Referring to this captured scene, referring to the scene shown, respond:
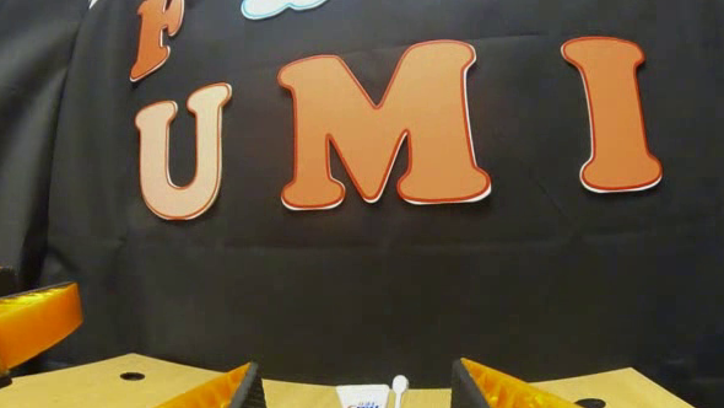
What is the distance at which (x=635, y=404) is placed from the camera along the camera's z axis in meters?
0.41

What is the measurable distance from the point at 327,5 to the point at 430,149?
1.405ft

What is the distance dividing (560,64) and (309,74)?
18.43 inches

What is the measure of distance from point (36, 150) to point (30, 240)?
285mm

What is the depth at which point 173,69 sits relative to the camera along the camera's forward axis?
2.789 ft

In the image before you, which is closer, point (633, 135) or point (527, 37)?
point (633, 135)

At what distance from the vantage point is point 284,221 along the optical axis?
0.72 meters

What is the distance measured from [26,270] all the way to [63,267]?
4.48 inches

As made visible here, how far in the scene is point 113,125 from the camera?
918 millimetres

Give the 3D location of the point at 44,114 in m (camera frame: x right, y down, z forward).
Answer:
(-0.917, -0.291, 0.838)

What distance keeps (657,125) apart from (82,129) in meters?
1.37

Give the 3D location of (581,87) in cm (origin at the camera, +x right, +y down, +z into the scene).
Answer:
(38.2, -22.5, 58.1)

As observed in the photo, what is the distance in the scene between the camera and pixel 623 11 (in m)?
0.56

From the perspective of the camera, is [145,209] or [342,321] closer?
[342,321]

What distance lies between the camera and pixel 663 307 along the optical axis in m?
0.52

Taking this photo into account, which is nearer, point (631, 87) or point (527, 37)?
point (631, 87)

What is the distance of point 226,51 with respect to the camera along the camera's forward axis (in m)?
0.80

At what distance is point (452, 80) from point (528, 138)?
6.79 inches

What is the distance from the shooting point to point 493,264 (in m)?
0.61

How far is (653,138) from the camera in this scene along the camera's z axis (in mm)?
534

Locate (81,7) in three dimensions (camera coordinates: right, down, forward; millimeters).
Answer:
(-957, -765, 930)
